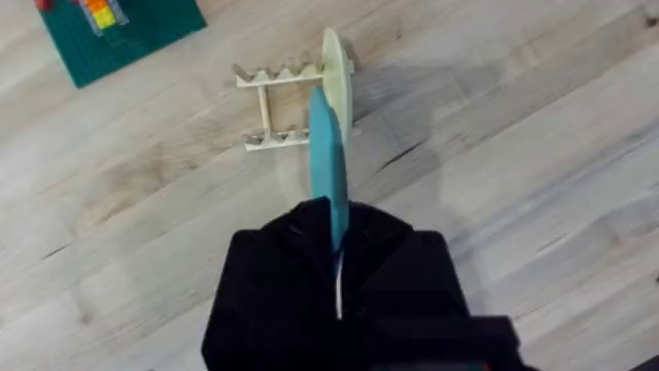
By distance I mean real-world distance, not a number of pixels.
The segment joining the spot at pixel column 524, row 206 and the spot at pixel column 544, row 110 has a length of 109 millimetres.
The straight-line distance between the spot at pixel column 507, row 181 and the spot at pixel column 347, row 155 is 181 millimetres.
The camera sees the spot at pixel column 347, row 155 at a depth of 422 millimetres.
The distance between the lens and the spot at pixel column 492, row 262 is 427 millimetres.
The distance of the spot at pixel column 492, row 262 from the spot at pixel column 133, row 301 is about 412 millimetres.
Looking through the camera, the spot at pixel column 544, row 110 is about 417 millimetres away.
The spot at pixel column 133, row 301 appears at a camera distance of 431 millimetres.
